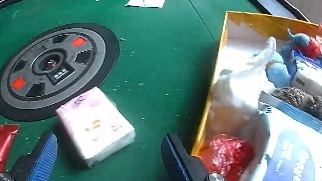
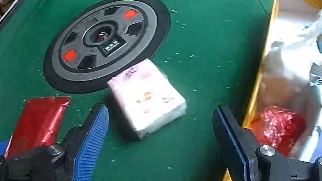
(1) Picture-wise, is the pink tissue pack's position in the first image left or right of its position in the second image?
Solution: Left.
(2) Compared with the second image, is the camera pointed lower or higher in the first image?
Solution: Higher.
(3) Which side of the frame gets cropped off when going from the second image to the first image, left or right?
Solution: Left.
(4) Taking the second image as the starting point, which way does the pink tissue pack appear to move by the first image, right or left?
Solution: Left.
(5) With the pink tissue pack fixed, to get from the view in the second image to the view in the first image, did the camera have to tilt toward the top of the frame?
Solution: Yes.
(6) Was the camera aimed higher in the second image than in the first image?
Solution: No.
